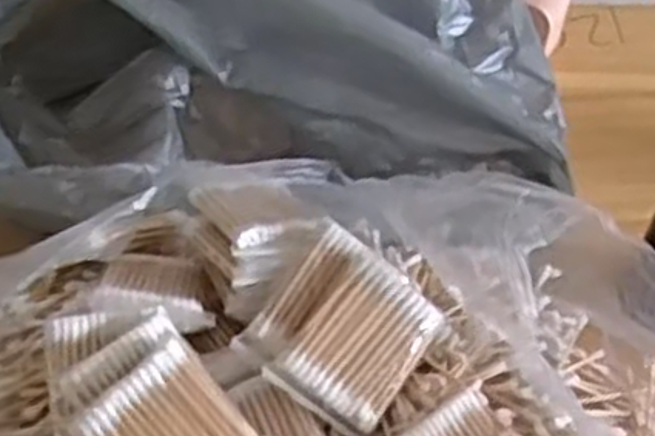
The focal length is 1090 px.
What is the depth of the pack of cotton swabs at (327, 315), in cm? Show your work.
Edges: (288, 236), (436, 339)
Real size ≈ 8.8 cm
Size in pixels = sqrt((436 - 288)^2 + (339 - 236)^2) = 180 px
Distance = focal length * real size / size in pixels = 1090 * 8.8 / 180 = 53.3 cm
